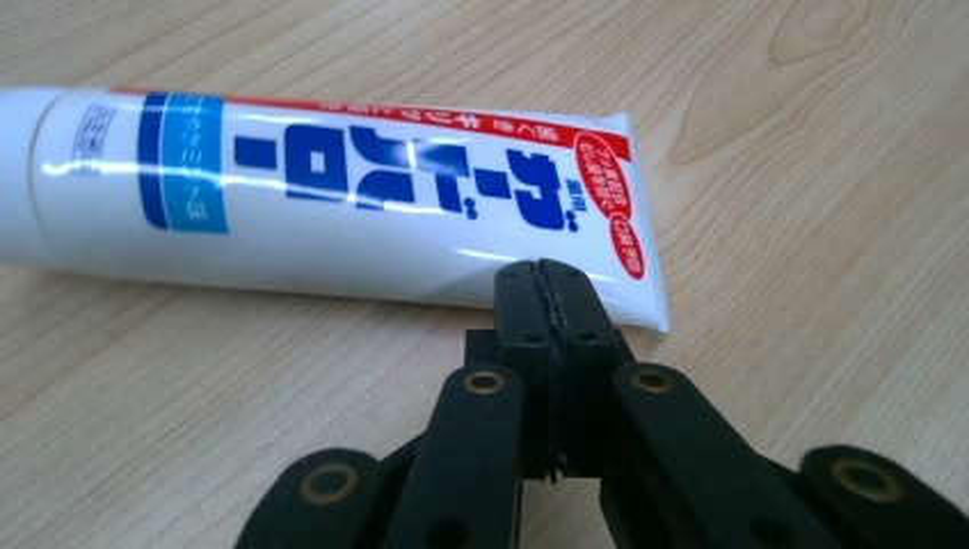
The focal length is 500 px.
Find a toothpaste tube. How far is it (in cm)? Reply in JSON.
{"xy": [346, 200], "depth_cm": 9.9}
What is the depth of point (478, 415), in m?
0.07
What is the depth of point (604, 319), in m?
0.08
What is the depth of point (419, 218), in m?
0.10
